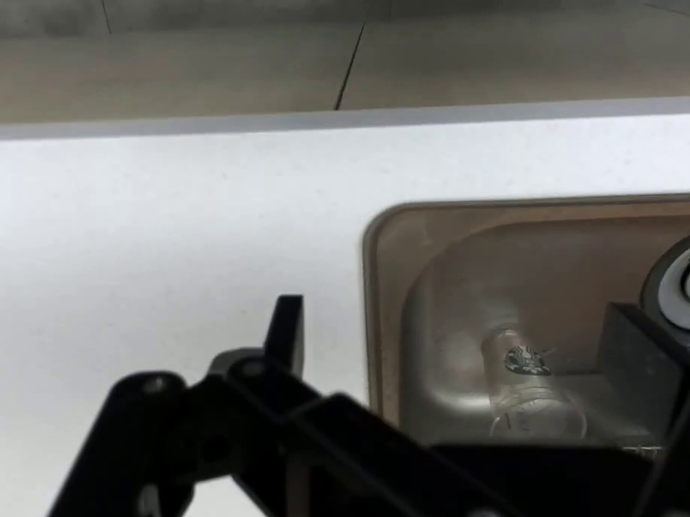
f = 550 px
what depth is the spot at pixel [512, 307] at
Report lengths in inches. 26.0 in or so.
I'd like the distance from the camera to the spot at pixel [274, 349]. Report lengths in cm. That's 12.7 cm.
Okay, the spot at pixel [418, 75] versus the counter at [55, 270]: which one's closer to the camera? I'd say the counter at [55, 270].
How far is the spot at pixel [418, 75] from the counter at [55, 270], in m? Roughly 0.376 m.
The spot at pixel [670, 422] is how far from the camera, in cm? The depth is 12.8 cm.
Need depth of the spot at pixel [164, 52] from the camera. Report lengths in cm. Estimated at 82.3 cm.
